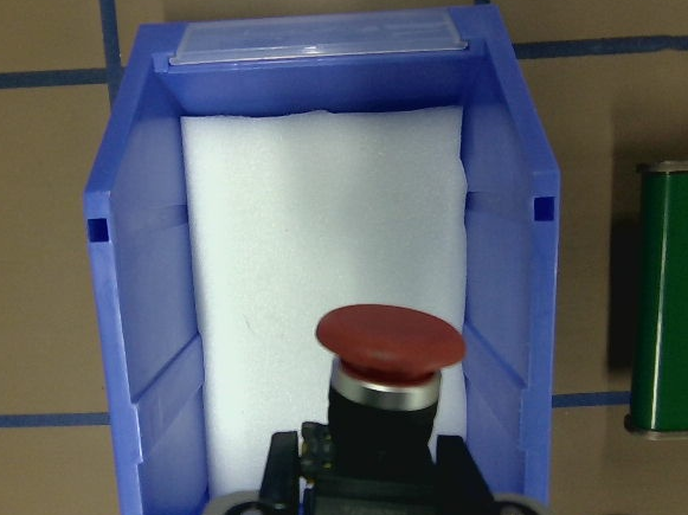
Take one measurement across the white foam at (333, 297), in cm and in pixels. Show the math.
Physical size: about 16.9 cm
Edge pixels: (198, 306), (464, 289)
Apparent size = sqrt((464 - 198)^2 + (306 - 289)^2) = 267 px
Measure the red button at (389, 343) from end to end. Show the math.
Physical size: about 3.5 cm
Edge pixels: (319, 338), (464, 350)
Apparent size = sqrt((464 - 319)^2 + (350 - 338)^2) = 145 px
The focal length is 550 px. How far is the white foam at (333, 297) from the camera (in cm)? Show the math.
Depth = focal length * physical size / apparent size = 550 * 16.9 / 267 = 34.8 cm
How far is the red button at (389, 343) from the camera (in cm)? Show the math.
Depth = focal length * physical size / apparent size = 550 * 3.5 / 145 = 13.3 cm
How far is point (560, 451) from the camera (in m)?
0.398
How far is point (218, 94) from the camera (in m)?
0.314
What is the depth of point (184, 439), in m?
0.320
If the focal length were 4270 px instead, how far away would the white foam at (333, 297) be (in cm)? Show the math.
Depth = focal length * physical size / apparent size = 4270 * 16.9 / 267 = 270.3 cm
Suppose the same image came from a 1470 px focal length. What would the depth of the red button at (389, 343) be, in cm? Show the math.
Depth = focal length * physical size / apparent size = 1470 * 3.5 / 145 = 35.5 cm
